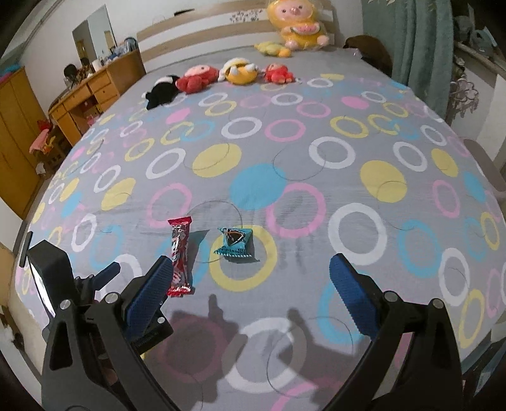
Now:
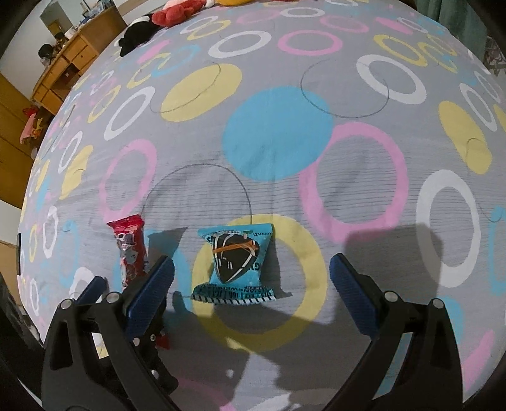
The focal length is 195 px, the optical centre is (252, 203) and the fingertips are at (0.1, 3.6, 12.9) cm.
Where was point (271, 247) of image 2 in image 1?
[250, 238]
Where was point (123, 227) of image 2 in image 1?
[178, 222]
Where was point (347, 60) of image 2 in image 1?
[305, 143]
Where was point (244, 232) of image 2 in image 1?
[238, 230]
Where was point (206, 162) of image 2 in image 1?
[221, 200]
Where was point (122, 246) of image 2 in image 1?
[177, 230]
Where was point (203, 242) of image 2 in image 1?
[218, 235]
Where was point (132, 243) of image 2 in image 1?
[184, 229]
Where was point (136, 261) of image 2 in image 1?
[183, 239]
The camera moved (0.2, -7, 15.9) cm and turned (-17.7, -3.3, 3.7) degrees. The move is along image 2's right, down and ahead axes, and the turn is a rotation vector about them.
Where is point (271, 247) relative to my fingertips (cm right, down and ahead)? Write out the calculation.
Same point in image 1: (250, 238)
Lens distortion: small
Without the rotation = (250, 238) rotated by (17.7, 3.3, -3.7) degrees = (262, 177)
Disparity in y = 177 - 247 = -70 px
Pixels from centre = 177 - 203 = -26 px
Depth = (focal length * move down - pixels from centre * move ahead) / disparity = (195 * (-7) - (-26) * 15.9) / (-70) = (-1365 - (-413.4)) / (-70) = -951.6 / (-70) = 13.6 cm
Right of the camera = (x - centre x) * depth / focal length = (271 - 252) * 13.6 / 195 = 1.3 cm
Down from the camera = (y - centre y) * depth / focal length = (247 - 203) * 13.6 / 195 = 3.1 cm
From the fingertips = (right, down, depth) - fingertips = (1.3, 3.1, 13.6) - (0.1, 3.6, 12.9) = (1.2, -0.5, 0.7) cm
Is that point where the fingertips would close? maybe
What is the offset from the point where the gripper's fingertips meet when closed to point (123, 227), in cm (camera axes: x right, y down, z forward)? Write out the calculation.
Same point in image 1: (178, 222)
Lens distortion: too large to triangulate
Depth: about 12.2 cm
Right of the camera: about -9.7 cm
Down from the camera: about 1.8 cm
From the fingertips = (right, down, depth) - fingertips = (-9.7, 1.8, 12.2) - (0.1, 3.6, 12.9) = (-9.8, -1.8, -0.7) cm
Is that point where the fingertips would close? no
